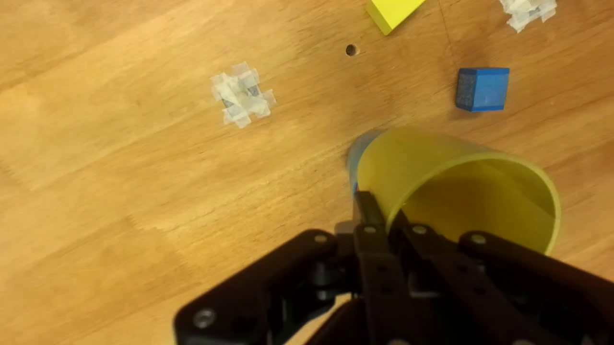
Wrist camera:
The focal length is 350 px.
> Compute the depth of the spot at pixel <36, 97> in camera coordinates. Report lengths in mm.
282
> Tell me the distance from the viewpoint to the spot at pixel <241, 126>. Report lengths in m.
0.306
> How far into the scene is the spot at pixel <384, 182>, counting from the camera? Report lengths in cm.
16.1
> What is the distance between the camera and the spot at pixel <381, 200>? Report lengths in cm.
15.6
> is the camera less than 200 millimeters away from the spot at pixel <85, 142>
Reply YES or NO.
NO
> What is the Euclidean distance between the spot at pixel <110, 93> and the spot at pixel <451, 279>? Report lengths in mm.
292
